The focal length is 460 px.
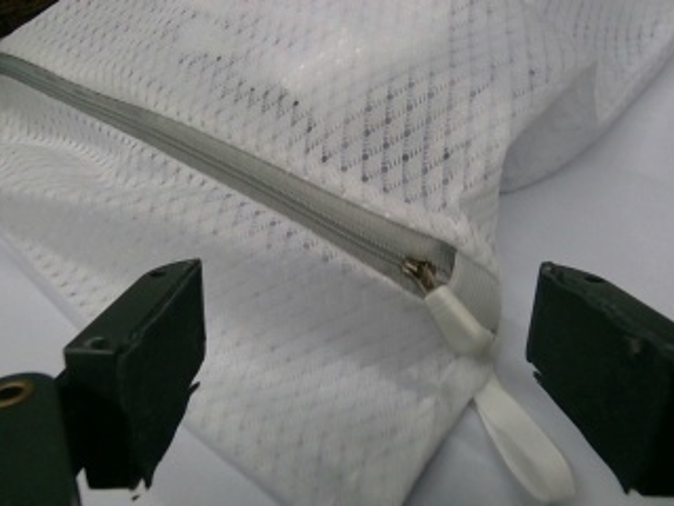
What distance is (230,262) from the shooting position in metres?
0.17

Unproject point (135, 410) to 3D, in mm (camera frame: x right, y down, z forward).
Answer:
(-29, 23, 65)

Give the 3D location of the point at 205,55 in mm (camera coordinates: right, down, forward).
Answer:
(-53, -80, 183)

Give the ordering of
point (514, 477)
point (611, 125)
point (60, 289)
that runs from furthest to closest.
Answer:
point (611, 125), point (60, 289), point (514, 477)

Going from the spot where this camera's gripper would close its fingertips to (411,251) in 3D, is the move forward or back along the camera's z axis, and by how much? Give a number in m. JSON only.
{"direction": "forward", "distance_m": 0.031}

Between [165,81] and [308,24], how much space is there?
0.06 meters

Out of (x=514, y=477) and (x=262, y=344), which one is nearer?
(x=514, y=477)

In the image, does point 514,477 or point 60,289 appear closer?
point 514,477

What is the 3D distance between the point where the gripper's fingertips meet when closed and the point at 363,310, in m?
0.04

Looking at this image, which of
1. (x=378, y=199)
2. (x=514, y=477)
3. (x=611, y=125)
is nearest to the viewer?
(x=514, y=477)

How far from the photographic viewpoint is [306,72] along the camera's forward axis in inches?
6.37

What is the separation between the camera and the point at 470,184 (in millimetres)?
138

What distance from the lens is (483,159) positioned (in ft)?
0.47

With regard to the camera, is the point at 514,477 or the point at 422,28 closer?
the point at 514,477

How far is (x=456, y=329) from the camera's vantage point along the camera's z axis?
0.13 metres

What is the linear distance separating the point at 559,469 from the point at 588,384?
52 millimetres

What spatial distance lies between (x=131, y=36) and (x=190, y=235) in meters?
0.10

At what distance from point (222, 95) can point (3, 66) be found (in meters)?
0.15

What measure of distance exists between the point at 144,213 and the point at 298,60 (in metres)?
0.09

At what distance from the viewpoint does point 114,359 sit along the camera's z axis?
0.06 meters

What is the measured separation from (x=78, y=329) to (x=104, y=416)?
116mm

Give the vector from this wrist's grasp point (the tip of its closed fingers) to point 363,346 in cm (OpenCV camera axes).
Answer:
(0.3, 2.3, 3.4)

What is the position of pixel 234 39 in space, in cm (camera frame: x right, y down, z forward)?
(-4.1, -8.5, 18.0)

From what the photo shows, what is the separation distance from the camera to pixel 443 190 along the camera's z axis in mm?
141

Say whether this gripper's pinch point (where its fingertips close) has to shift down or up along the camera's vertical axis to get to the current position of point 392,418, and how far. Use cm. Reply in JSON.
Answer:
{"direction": "down", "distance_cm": 4.1}

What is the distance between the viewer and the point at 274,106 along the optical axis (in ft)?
0.54

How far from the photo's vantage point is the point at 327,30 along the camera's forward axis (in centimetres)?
16.6
